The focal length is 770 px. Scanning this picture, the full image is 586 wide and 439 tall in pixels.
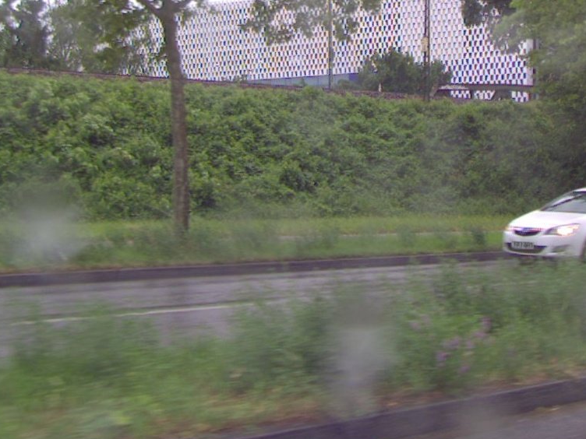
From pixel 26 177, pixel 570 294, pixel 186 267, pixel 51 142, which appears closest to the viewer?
pixel 570 294

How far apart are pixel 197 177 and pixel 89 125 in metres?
4.34

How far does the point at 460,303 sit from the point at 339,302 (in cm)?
117

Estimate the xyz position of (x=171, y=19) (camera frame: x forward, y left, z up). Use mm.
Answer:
(14035, 2233, 3555)

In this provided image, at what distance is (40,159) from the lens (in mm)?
25743

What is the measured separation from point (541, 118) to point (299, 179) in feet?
58.7

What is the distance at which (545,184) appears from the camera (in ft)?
117

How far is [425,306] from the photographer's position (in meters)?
5.50

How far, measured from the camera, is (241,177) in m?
28.3

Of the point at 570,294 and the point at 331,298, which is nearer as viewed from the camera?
the point at 331,298

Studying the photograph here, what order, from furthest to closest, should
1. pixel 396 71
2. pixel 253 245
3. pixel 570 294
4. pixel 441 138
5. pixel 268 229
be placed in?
pixel 396 71 > pixel 441 138 > pixel 268 229 > pixel 253 245 > pixel 570 294

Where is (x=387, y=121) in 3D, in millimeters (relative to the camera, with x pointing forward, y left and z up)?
(35377, -4405, 4369)

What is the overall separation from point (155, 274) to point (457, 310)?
21.6 ft

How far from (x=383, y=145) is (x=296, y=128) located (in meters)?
3.95

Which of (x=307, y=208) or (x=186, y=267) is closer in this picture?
(x=186, y=267)

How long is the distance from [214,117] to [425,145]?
392 inches

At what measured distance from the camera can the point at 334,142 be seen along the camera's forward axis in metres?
32.0

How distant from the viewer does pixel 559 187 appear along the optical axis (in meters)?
35.3

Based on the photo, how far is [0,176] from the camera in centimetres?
2472

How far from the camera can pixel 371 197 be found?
29.9 metres

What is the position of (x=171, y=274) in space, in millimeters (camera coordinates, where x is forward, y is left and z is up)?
(12093, 1899, -818)

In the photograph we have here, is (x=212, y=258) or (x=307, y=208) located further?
(x=307, y=208)

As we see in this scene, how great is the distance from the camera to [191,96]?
107 feet
